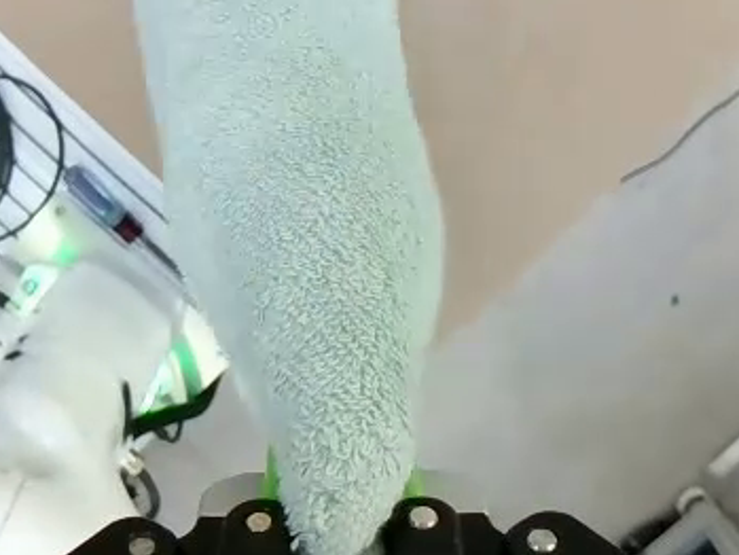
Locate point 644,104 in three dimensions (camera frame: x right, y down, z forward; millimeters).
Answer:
(216, -132, 565)

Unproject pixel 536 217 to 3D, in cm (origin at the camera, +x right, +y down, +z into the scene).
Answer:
(13.1, -4.6, 59.2)

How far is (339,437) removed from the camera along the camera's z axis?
0.11 metres

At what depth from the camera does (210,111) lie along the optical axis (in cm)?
12.9

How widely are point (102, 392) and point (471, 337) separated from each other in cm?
117.2

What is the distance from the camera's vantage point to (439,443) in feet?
5.75

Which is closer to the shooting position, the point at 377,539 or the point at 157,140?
the point at 377,539

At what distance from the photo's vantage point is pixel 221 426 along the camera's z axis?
167.5 cm

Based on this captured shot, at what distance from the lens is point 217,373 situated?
30.17 inches

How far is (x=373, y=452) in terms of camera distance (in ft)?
0.36

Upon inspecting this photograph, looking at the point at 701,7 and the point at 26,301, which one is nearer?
the point at 701,7

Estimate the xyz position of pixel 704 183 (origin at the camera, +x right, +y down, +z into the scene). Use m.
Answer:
(0.737, -0.196, 1.577)

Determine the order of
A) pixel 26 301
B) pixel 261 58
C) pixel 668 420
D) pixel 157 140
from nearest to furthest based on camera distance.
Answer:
pixel 261 58
pixel 157 140
pixel 26 301
pixel 668 420

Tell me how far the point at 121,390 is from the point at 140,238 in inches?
6.76

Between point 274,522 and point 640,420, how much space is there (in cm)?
184.4

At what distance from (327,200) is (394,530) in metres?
0.05

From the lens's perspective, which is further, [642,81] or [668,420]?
[668,420]

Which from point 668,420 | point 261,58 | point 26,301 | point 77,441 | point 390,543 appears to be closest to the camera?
point 390,543

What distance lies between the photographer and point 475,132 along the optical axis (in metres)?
0.56

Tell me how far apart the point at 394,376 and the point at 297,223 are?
0.03m

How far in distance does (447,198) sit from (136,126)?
23.9 cm

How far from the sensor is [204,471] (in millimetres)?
1718

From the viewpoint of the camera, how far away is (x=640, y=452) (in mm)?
1831
